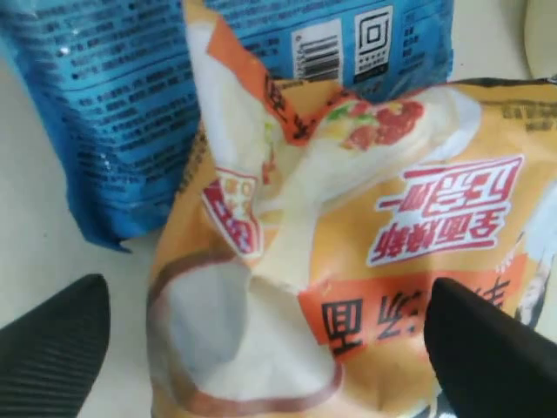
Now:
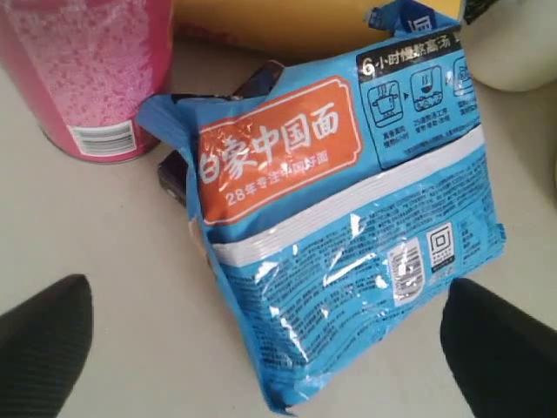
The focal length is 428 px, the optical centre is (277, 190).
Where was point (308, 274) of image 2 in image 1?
[157, 43]
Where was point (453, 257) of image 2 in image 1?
[386, 66]
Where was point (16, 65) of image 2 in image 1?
out of view
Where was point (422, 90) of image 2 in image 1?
out of view
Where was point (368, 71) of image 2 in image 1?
out of view
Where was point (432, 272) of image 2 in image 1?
[354, 82]
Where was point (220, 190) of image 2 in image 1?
out of view
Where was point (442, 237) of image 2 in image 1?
[377, 28]
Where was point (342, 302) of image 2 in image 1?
hidden
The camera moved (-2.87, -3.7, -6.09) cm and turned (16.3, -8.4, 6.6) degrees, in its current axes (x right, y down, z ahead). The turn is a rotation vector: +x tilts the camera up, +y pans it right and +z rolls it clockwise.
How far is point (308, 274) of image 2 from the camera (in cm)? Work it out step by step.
In image 1: (157, 43)
Lens distortion: small
With the camera's turn undone = (157, 43) rotated by (-16.3, 8.4, -6.6) degrees = (219, 182)
Disparity in y = 182 - 274 = -92 px
Pixels from centre = 182 - 190 = -8 px
Depth = (focal length * move down - pixels from centre * move ahead) / disparity = (428 * (-3.7) - (-8) * (-6.09)) / (-92) = (-1583.6 - 48.72) / (-92) = -1632.32 / (-92) = 17.7 cm
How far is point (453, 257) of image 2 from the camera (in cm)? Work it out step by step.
In image 1: (386, 66)
Lens distortion: small
With the camera's turn undone = (386, 66) rotated by (-16.3, 8.4, -6.6) degrees = (441, 173)
Disparity in y = 173 - 257 = -84 px
Pixels from centre = 173 - 190 = -17 px
Depth = (focal length * move down - pixels from centre * move ahead) / disparity = (428 * (-3.7) - (-17) * (-6.09)) / (-84) = (-1583.6 - 103.53) / (-84) = -1687.13 / (-84) = 20.1 cm
